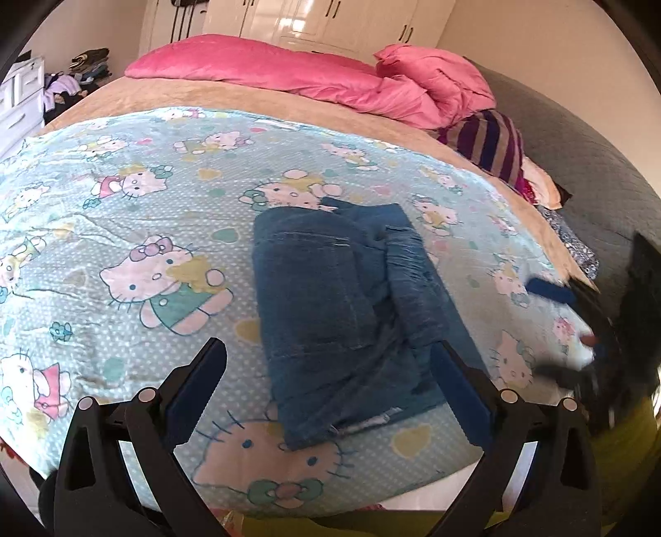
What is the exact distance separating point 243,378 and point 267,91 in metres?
0.844

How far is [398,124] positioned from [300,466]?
3.177 feet

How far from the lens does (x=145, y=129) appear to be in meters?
0.333

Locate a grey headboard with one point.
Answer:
[598, 174]

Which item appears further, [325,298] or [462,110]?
[462,110]

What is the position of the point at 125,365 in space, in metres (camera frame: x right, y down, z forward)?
(-0.146, 0.067, 0.130)

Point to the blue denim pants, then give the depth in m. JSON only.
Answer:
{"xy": [342, 305], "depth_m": 0.171}

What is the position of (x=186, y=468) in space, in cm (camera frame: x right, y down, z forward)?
(-9.0, 12.5, 10.5)

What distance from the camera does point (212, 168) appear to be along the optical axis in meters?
0.303

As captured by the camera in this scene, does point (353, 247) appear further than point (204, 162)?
No

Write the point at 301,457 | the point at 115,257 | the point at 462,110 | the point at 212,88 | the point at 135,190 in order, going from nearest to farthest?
the point at 301,457
the point at 115,257
the point at 135,190
the point at 212,88
the point at 462,110

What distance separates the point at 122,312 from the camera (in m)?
0.152

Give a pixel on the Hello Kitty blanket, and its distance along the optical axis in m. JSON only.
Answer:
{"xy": [157, 256], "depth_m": 0.197}

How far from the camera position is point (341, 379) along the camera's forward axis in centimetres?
14.1

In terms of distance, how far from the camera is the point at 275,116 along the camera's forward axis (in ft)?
1.608

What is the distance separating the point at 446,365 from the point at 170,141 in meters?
0.469

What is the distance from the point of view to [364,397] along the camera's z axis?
0.452 feet

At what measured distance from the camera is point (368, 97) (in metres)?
0.693

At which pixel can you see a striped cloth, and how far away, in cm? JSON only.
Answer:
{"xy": [488, 144], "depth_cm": 75.8}

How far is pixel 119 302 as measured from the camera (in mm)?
156

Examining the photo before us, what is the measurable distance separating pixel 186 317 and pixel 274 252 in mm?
87
